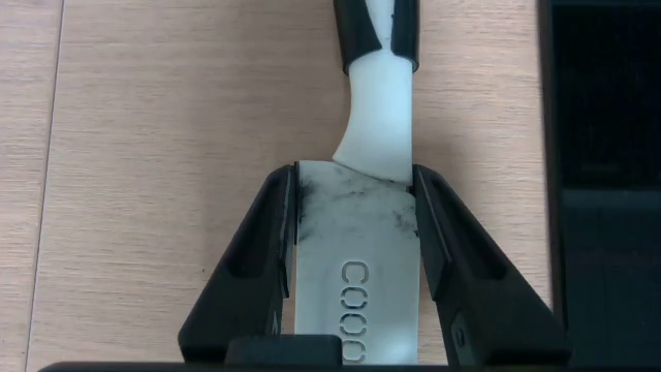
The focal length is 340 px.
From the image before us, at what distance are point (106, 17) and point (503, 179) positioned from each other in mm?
192

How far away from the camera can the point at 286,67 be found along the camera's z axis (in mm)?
151

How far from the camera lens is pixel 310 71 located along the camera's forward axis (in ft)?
0.490

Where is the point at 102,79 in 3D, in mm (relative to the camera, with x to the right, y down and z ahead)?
(-103, -49, 152)

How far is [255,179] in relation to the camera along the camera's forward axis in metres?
0.151

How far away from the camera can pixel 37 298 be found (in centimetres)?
14.4

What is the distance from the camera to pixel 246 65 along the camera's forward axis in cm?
15.1

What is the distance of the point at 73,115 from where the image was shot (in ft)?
0.500

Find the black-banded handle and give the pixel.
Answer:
(377, 30)

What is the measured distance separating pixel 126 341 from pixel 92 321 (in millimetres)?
17

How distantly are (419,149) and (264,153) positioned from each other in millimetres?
68

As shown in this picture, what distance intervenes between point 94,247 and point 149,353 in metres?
0.052

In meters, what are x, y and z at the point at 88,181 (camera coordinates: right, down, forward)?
(-0.109, -0.002, 0.151)

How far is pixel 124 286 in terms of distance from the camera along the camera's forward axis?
0.145 m

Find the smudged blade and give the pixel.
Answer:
[355, 238]

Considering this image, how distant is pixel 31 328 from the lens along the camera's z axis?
0.471 ft
